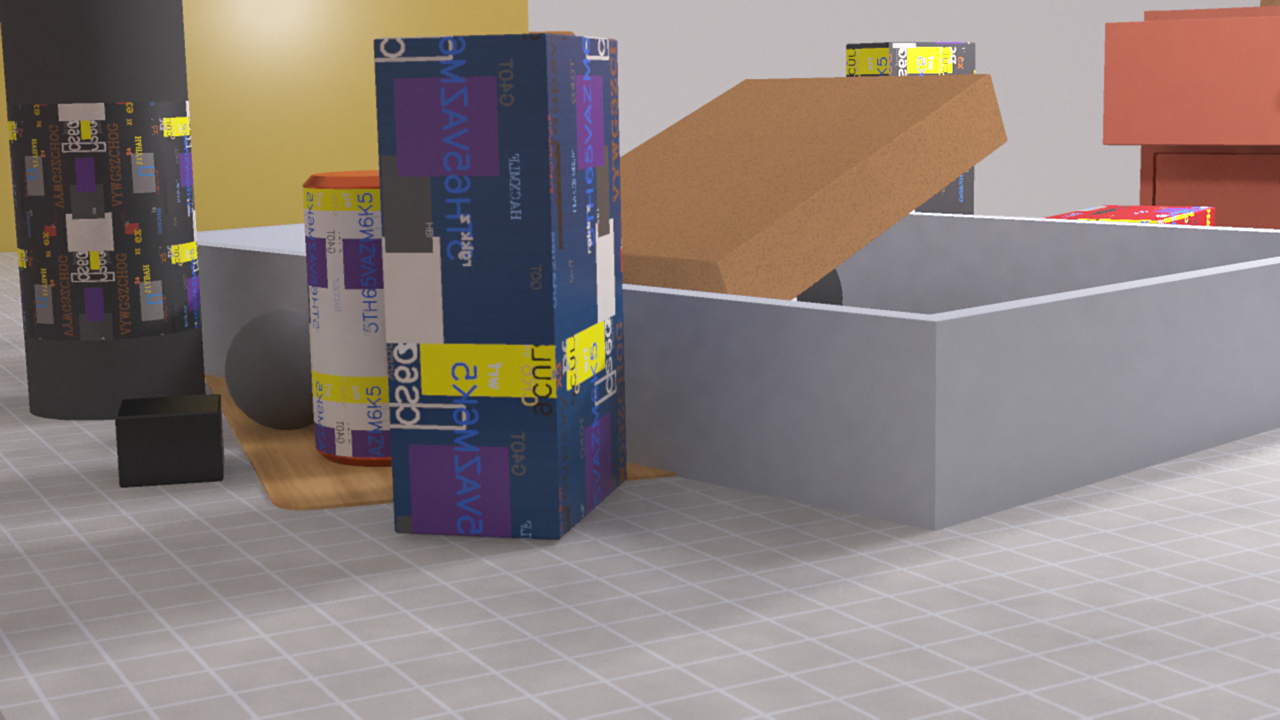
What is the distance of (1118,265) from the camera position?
3.261 ft

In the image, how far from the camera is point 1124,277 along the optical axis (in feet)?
3.255

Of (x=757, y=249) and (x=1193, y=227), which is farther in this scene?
(x=1193, y=227)

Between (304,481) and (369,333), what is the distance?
0.066m

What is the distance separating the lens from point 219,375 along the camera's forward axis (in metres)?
0.981

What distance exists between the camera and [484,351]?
60.6 cm

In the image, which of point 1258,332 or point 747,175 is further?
point 747,175

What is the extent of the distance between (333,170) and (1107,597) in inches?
61.22

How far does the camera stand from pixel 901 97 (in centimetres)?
87.5

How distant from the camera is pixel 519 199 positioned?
23.42 inches

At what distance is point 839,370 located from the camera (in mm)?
643

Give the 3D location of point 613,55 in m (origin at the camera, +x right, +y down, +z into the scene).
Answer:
(-0.010, -0.117, 0.670)

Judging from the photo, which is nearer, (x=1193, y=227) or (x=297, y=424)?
(x=297, y=424)

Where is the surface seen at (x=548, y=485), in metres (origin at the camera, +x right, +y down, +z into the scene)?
(-0.032, 0.044, 0.608)

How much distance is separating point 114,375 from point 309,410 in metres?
0.123

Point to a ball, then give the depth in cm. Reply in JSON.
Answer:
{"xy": [273, 370], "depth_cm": 79.2}

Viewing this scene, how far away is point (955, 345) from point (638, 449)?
0.540 ft

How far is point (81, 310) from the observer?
85.6 centimetres
